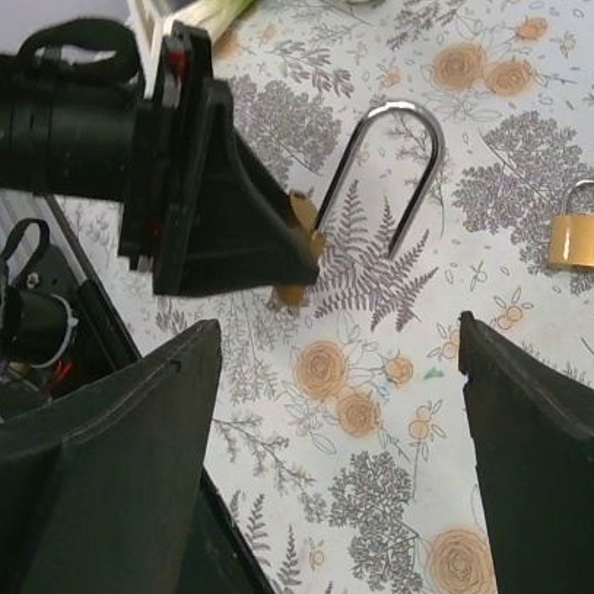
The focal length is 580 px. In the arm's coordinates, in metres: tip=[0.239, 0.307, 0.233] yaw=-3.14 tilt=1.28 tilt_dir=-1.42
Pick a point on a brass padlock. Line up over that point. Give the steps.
Brass padlock: at (583, 244)
Spot straight below the gripper: (511, 415)
Error right in the picture ≈ 0.052 m
Error up in the picture ≈ 0.091 m
Picture right, in the arm's axes = (cos(yaw), sin(yaw)) = (cos(-3.14), sin(-3.14)) = (-1.000, -0.002)
Picture up, in the arm's axes = (-sin(yaw), cos(yaw)) = (0.002, -1.000)
Move = error right · picture right + error up · picture up = 0.052 · (-1.000, -0.002) + 0.091 · (0.002, -1.000) = (-0.052, -0.091) m
Goal = tip + move = (0.239, 0.307) + (-0.052, -0.091) = (0.187, 0.216) m
Distance to move = √((-0.052)² + (-0.091)²) = 0.105 m
Lined up to begin with (within 0.02 m)? 0.105 ≥ 0.02, so no
